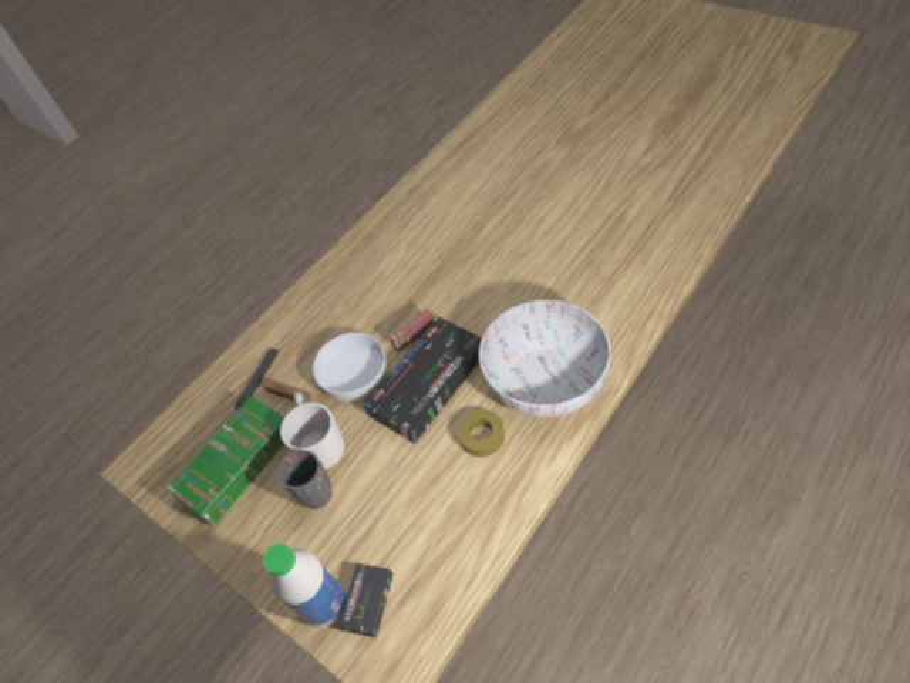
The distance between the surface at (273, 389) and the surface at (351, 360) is 12.1 cm.
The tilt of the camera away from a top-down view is 37 degrees.
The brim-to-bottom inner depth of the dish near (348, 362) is 2.8 cm.
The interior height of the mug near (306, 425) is 6.0 cm.
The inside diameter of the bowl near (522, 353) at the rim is 16.7 cm.
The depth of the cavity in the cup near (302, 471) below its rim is 7.2 cm.
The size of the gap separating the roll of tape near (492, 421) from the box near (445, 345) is 4.0 cm.
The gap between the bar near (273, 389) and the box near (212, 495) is 3.0 cm.
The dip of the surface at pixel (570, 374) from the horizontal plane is 0 degrees.
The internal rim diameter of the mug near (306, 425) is 6.5 cm.
